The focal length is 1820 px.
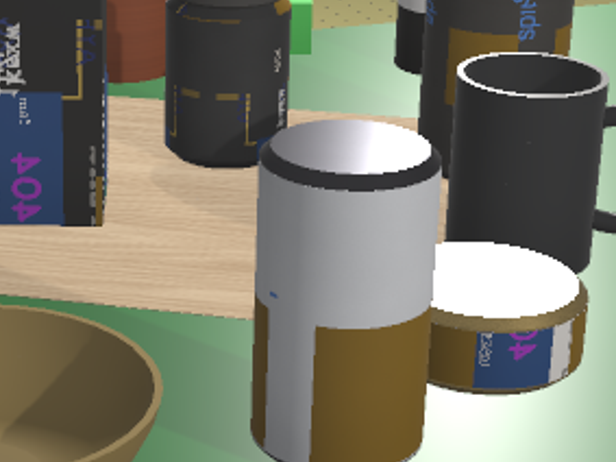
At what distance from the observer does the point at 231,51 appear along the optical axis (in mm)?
953

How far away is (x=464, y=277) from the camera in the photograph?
0.78 m

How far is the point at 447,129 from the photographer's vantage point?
37.96 inches

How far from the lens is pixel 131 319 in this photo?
807 millimetres

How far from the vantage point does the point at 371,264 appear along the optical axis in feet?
2.13

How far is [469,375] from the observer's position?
0.75 meters

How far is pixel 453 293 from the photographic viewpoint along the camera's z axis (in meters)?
0.76

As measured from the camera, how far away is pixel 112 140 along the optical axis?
3.347 feet

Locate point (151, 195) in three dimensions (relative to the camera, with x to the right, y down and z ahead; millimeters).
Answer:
(-81, -19, 945)
